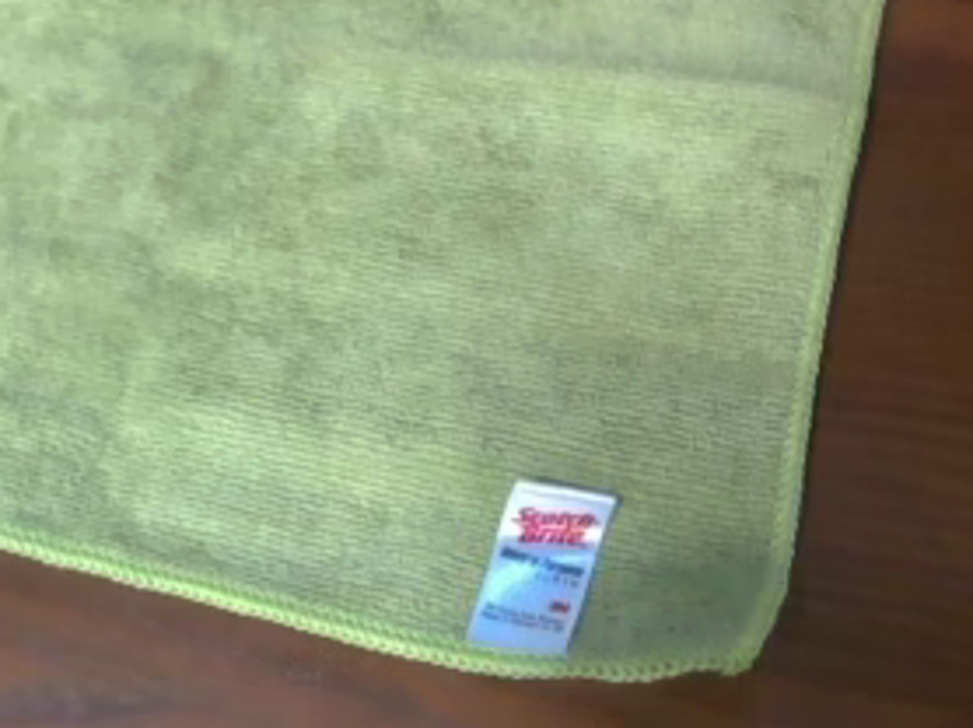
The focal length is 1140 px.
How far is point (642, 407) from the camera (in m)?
0.241
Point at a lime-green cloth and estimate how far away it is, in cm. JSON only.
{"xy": [208, 222], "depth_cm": 26.6}
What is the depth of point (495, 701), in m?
0.234
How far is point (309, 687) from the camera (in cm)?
24.0
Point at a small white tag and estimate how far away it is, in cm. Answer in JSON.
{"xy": [558, 516], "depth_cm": 23.7}
